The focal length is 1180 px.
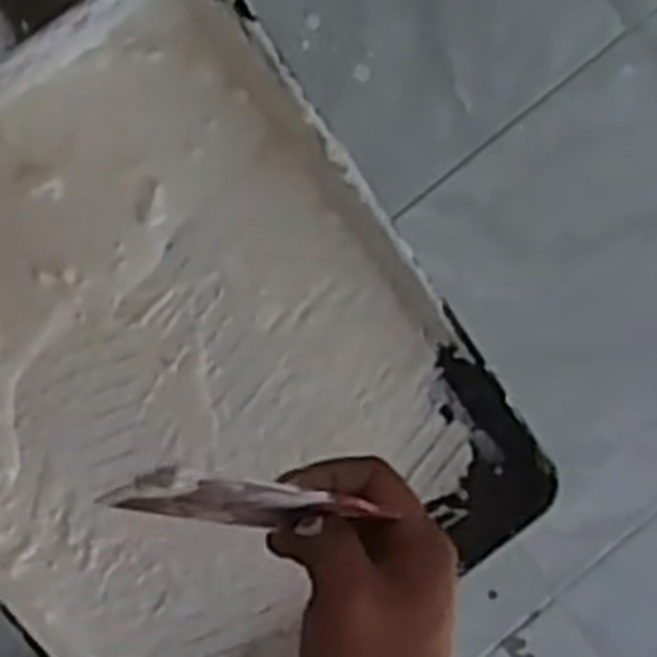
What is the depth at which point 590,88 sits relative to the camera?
1164 millimetres

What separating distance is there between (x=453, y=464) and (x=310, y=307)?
0.118 m

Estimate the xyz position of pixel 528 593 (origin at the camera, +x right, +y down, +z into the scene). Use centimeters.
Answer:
(19.6, 26.1, 117.1)

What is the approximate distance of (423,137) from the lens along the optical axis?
3.712 feet

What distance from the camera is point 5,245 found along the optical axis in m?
0.613

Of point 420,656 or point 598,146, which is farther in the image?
point 598,146

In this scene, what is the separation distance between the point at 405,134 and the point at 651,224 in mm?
258

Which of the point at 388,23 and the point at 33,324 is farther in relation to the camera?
the point at 388,23

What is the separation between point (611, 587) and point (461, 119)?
18.91 inches

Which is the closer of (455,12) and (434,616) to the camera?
(434,616)

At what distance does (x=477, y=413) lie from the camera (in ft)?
2.147

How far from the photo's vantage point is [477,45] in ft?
3.752

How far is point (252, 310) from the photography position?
2.107 feet

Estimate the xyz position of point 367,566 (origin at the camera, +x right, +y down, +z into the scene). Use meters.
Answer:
(0.015, 0.093, 0.459)

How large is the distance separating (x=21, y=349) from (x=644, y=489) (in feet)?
2.455

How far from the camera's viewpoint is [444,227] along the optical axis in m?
1.132

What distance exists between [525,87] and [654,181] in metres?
0.157

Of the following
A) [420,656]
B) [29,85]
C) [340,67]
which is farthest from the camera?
[340,67]

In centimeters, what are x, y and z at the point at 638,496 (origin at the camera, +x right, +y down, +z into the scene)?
(30.2, 16.6, 117.8)

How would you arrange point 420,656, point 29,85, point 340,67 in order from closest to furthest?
point 420,656, point 29,85, point 340,67

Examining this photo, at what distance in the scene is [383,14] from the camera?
1.131m

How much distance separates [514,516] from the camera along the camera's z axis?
2.100ft

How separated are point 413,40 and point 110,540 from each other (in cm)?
66.6
